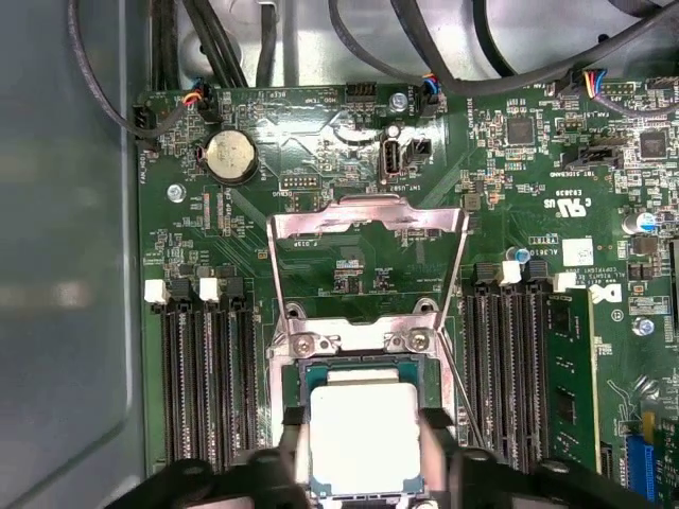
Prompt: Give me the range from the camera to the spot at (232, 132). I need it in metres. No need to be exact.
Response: That's 0.17 m.

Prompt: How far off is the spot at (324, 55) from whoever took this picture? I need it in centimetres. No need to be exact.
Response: 19 cm from the camera.

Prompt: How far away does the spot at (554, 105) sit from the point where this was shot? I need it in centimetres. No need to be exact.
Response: It's roughly 18 cm from the lens.

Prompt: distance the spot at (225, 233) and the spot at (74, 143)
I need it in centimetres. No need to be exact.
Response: That's roughly 6 cm.

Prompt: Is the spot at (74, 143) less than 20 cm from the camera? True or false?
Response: True

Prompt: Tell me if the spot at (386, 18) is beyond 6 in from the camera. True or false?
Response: True

